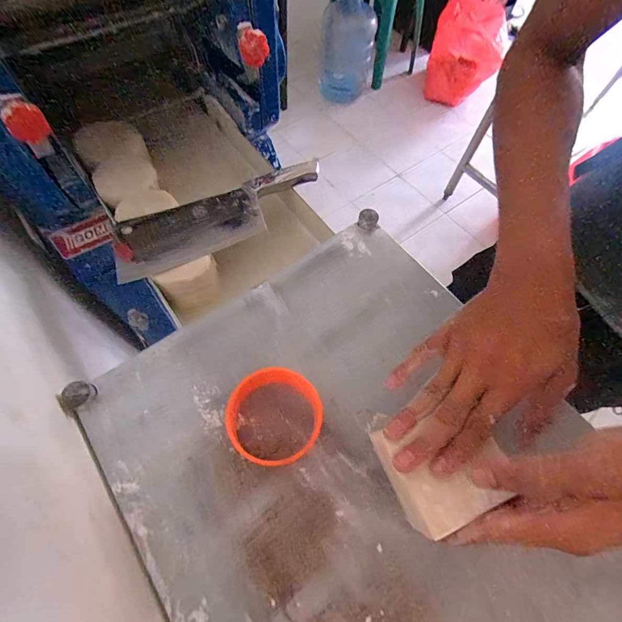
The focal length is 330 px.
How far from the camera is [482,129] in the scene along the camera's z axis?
3.909 ft

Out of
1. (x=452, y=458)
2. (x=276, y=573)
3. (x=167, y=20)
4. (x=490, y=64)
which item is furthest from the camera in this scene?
(x=490, y=64)

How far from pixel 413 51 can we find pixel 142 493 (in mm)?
2415

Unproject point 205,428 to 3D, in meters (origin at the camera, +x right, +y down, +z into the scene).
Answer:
(-0.099, 0.110, 0.308)

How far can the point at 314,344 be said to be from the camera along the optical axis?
0.36 metres

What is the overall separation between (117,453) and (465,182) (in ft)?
5.25

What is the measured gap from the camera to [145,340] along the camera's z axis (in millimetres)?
662

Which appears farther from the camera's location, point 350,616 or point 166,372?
point 166,372

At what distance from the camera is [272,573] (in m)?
0.26

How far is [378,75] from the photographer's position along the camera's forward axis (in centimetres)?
178.7

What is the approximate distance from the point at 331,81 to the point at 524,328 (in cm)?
184.0

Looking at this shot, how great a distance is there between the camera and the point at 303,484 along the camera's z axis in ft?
0.96

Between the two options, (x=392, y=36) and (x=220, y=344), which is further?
(x=392, y=36)

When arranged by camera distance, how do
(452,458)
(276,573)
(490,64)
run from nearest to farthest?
(452,458)
(276,573)
(490,64)

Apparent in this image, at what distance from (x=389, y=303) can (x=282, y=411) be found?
0.557ft

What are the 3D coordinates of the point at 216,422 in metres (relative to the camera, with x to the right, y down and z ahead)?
(-0.090, 0.106, 0.311)

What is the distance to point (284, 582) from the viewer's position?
0.851 feet

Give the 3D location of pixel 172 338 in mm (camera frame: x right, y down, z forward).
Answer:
(-143, 28, 338)

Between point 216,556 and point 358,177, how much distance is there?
161.3 centimetres

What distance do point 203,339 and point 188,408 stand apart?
0.07m

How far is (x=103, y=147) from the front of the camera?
45.6 cm

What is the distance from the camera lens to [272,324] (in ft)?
1.19
